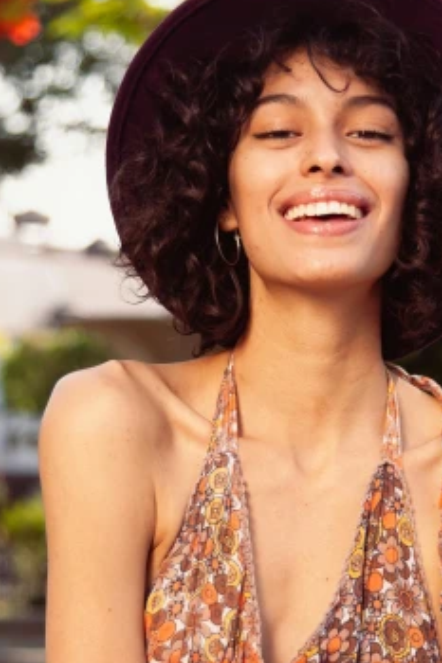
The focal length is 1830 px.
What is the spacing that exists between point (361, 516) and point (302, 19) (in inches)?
23.3

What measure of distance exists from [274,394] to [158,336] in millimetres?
7384

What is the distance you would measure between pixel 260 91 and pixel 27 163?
56.0 feet

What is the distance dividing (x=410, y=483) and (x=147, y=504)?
31cm

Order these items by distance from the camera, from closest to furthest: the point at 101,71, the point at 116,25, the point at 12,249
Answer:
the point at 116,25
the point at 101,71
the point at 12,249

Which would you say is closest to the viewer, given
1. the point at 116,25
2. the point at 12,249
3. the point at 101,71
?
the point at 116,25

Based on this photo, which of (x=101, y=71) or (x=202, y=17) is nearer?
(x=202, y=17)

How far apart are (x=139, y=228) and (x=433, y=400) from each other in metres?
0.42

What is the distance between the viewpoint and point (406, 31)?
2201mm

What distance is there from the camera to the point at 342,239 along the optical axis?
207cm

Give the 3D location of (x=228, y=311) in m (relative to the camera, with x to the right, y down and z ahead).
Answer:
(0.01, -0.02, 2.24)

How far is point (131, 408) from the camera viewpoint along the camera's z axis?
205 centimetres

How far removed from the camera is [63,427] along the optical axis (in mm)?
2026

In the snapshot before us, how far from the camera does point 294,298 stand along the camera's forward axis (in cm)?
213

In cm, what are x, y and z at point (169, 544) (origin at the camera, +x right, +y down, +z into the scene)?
(-6, 24, 206)

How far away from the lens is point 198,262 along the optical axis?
2243 mm

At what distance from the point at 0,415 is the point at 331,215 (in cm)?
4523

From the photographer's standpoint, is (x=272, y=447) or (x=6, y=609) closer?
(x=272, y=447)

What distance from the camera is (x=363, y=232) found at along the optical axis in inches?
82.2

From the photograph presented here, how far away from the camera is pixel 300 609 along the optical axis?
205cm

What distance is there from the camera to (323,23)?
217 centimetres

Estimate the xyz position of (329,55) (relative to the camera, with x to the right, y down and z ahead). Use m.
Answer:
(0.13, -0.32, 2.14)

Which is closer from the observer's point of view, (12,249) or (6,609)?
(6,609)
